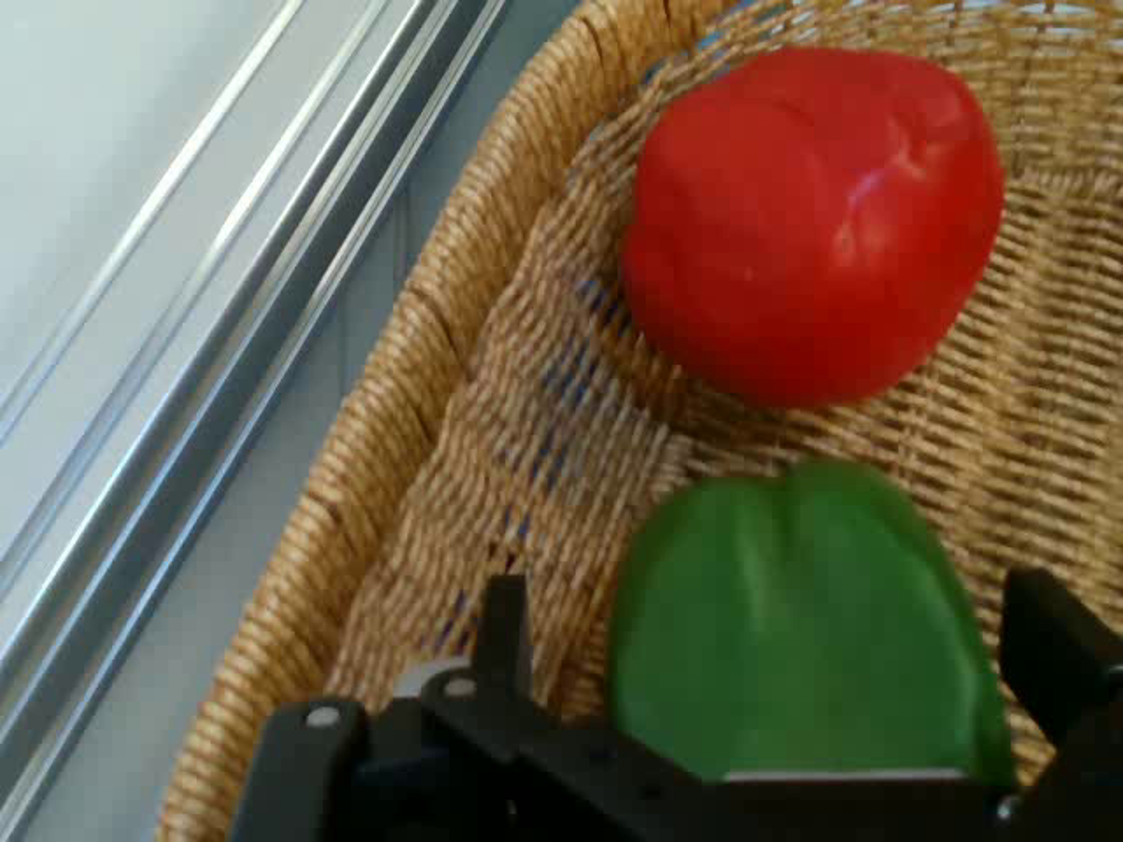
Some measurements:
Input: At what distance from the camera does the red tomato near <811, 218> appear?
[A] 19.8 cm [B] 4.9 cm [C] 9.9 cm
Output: [A]
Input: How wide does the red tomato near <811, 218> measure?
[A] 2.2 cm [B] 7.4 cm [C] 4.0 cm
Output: [B]
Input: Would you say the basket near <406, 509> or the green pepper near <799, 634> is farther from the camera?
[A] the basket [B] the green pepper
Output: [A]
